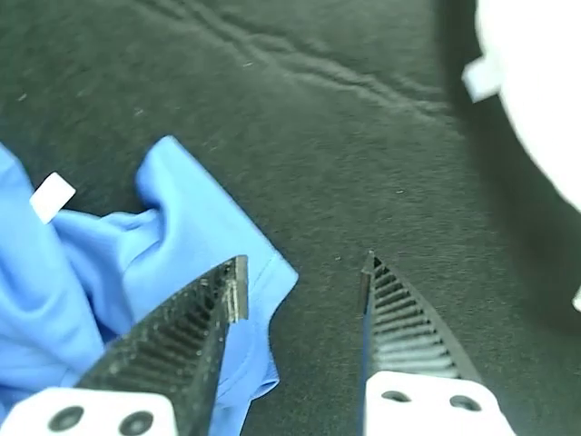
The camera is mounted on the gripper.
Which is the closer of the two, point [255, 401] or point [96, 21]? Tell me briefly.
Point [96, 21] is closer to the camera.
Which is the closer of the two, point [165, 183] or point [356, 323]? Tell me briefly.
Point [165, 183] is closer to the camera.
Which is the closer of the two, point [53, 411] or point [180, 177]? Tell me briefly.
Point [53, 411] is closer to the camera.
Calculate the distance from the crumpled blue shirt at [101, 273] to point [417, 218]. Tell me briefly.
Straight line: 16.2 centimeters.
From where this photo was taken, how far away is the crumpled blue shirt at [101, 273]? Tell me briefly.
That's 20.3 centimeters.
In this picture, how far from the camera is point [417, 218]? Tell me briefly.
Around 21.6 centimeters.
